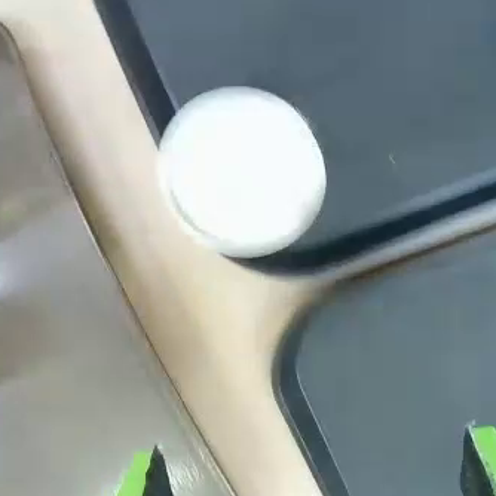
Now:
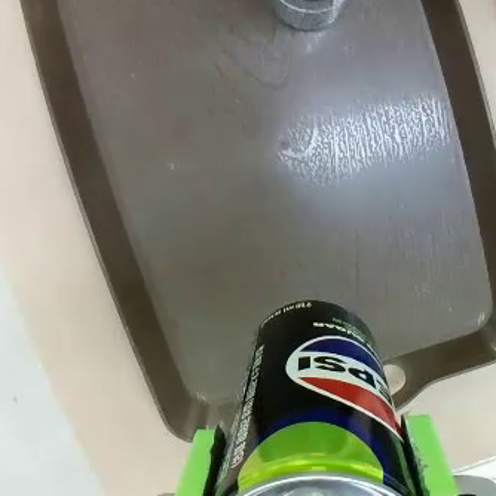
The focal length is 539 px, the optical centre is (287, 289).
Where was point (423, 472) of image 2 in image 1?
on the gripper
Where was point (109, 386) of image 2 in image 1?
out of view
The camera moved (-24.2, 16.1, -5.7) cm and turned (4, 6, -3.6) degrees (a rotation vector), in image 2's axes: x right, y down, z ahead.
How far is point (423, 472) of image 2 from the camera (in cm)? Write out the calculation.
Same point in image 1: it moves with the camera, so can't triangulate
Depth by eye ≈ 11.9 cm
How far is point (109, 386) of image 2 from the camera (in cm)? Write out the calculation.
Same point in image 1: out of view, so can't triangulate
Depth by eye ≈ 41.4 cm
